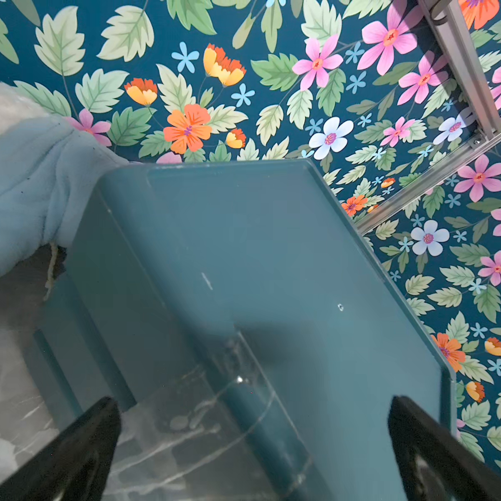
the light blue garment seen at [21, 188] side relative to gripper (left/right) = left
end effector to the light blue garment seen at [21, 188] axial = 162 mm
